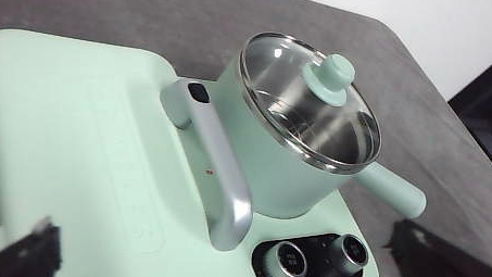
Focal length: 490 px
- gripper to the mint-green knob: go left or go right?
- right
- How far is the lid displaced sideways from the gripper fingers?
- 0.063 m right
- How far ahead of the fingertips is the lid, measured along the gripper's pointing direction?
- 0.313 m
